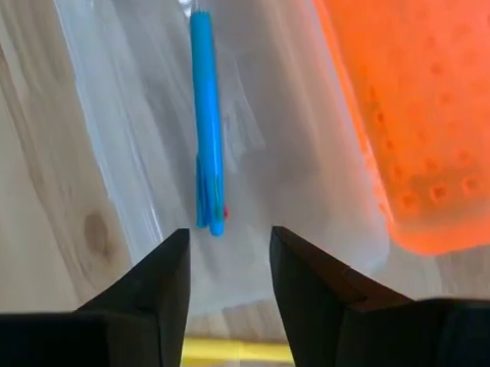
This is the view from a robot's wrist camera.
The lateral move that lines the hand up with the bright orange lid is 119 mm right.
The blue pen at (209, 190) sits 87 mm from the gripper's fingertips.
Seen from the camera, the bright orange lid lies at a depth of 185 mm.
